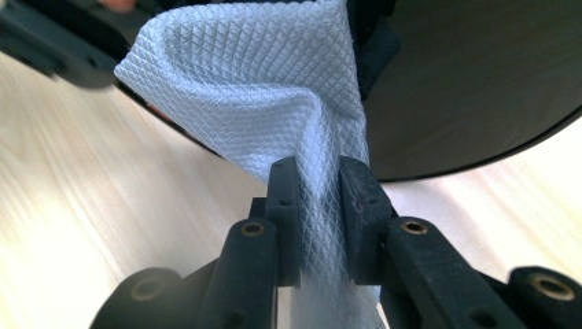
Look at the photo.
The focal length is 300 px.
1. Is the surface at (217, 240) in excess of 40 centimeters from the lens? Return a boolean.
False
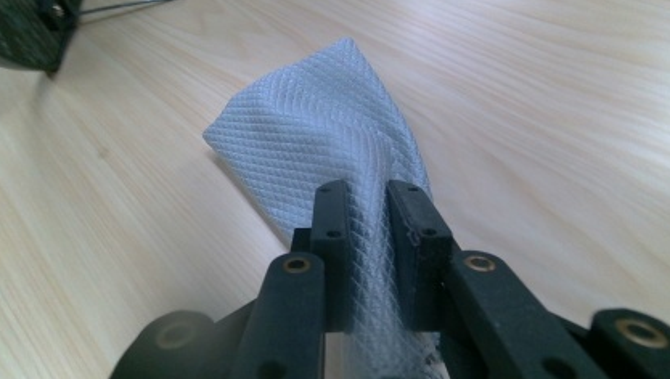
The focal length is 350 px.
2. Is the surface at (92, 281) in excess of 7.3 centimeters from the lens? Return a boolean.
True
